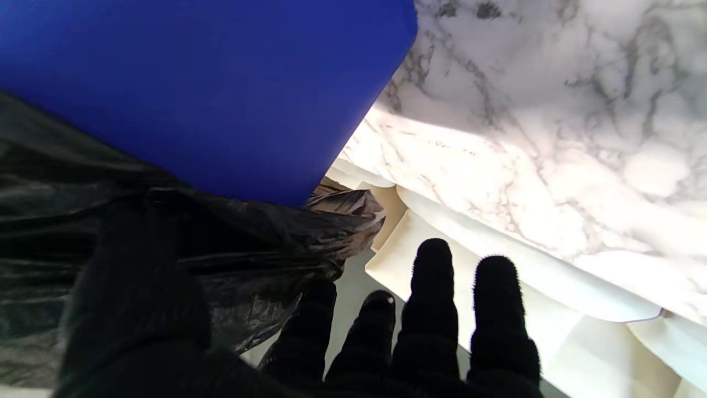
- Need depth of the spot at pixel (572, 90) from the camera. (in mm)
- 174 mm.
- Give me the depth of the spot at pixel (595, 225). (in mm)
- 257 mm.
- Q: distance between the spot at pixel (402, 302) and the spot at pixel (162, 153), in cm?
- 48.3 cm.
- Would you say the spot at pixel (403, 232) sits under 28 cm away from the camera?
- No.
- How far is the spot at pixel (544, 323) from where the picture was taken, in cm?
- 44.1 cm.
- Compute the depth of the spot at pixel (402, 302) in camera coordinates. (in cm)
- 51.8 cm.
